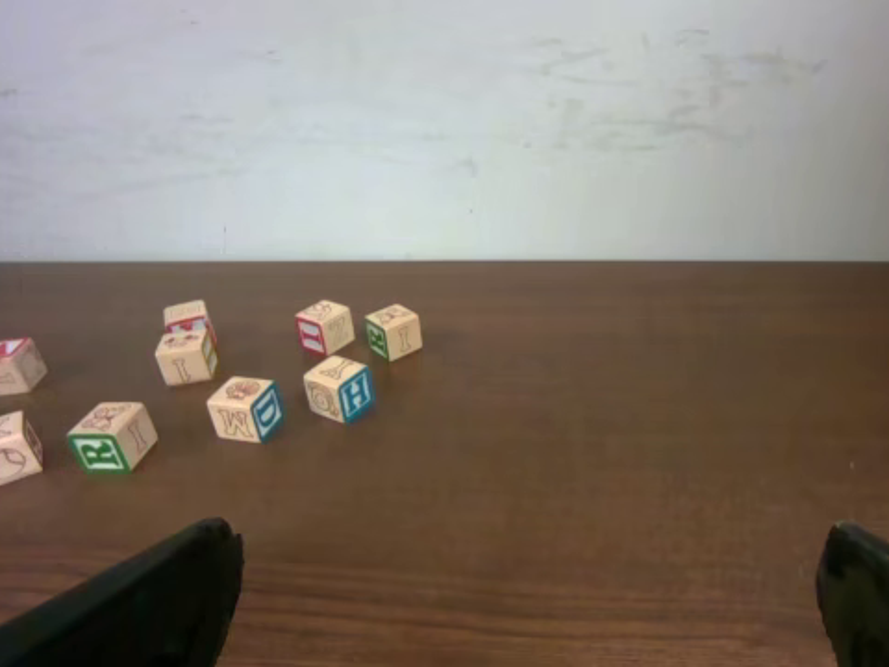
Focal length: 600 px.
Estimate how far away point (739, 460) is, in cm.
36.1
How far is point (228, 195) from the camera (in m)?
0.622
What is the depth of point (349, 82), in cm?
56.0
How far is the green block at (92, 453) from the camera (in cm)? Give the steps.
Actual span ≈ 2.9 cm
Edge pixels: (75, 453), (123, 453)
Span in pixels = 123 − 75 = 48 px
Depth = focal length × actual span / span in pixels = 600 × 2.9 / 48 = 36.2 cm
